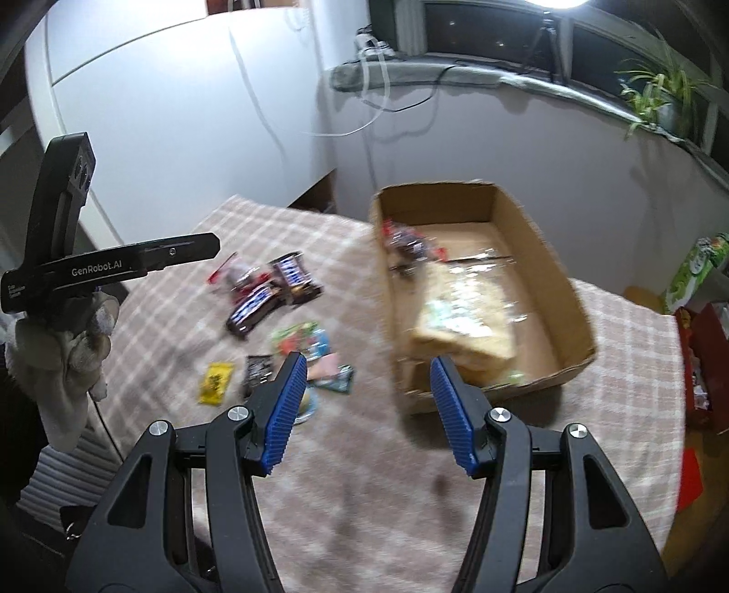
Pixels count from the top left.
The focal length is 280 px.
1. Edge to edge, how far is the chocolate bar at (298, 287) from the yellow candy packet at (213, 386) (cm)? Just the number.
9.1
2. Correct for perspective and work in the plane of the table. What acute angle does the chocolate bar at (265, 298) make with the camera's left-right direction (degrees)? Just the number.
56
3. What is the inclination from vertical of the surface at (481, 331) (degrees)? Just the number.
71
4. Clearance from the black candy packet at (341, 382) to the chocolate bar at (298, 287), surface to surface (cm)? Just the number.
9.1
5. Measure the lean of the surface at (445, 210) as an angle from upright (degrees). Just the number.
8
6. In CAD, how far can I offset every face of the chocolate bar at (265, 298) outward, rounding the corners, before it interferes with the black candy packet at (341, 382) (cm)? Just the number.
8.9
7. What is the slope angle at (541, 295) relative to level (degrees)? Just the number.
82
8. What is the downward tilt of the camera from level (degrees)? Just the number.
50
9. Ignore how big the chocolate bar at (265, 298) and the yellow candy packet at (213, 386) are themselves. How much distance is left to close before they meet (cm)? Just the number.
3.1
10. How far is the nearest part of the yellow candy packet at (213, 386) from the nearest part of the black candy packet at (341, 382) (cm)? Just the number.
8.3
